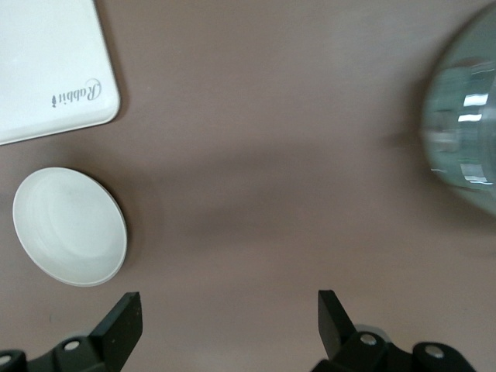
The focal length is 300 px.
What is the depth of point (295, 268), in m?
0.44
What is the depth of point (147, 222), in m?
0.46
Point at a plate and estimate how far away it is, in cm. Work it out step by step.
Location: (70, 224)
Opposite edges: (24, 180), (116, 272)
Span in pixels = sqrt((116 - 24)^2 + (272 - 180)^2) = 130 px
Actual span ≈ 19.9 cm
Distance from the camera = focal length * actual span / span in pixels = 300 * 19.9 / 130 = 45.9 cm
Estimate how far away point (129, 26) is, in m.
0.39
